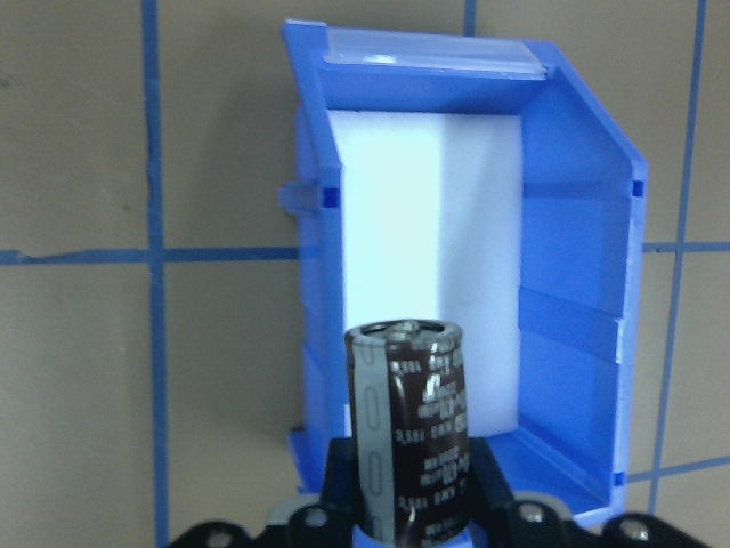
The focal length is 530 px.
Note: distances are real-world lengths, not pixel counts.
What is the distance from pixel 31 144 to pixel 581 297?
1.267 ft

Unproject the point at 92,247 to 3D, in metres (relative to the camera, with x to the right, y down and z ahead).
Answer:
(-0.188, -0.016, 0.354)

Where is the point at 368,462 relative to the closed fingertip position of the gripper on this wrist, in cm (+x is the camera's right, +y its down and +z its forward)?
(-1.2, -1.1, -2.6)

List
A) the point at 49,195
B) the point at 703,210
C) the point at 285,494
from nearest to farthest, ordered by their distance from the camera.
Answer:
the point at 49,195
the point at 285,494
the point at 703,210

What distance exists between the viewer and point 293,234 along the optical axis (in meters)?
0.395

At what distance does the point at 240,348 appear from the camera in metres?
0.393

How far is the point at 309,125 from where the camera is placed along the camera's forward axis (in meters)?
0.287

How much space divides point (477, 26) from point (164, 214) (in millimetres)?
280

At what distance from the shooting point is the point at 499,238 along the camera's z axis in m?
0.428

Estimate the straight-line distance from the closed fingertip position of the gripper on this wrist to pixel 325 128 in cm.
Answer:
18.8

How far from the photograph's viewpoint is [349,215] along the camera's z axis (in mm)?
386

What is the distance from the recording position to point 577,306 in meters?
0.384

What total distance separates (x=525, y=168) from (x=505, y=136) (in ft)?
0.100

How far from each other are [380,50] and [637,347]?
1.235 feet

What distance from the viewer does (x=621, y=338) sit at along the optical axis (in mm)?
352

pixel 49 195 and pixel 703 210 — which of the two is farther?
pixel 703 210

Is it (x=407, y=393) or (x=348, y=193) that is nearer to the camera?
(x=407, y=393)

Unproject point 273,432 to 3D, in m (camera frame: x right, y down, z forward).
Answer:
(-0.077, 0.125, 0.409)

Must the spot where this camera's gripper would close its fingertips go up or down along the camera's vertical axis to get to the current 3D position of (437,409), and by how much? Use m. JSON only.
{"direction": "up", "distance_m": 0.026}

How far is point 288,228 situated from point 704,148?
0.408m

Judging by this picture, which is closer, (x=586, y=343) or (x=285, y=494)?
(x=586, y=343)

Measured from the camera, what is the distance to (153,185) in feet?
1.182

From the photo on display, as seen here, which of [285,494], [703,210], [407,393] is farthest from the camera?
[703,210]

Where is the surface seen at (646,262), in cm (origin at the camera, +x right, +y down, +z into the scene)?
(26.1, -0.8, 50.0)

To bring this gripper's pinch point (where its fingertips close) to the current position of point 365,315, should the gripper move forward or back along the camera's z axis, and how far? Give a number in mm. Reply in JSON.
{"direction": "forward", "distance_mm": 239}

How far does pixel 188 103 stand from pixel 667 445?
0.552 metres

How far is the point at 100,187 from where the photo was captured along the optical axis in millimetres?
351
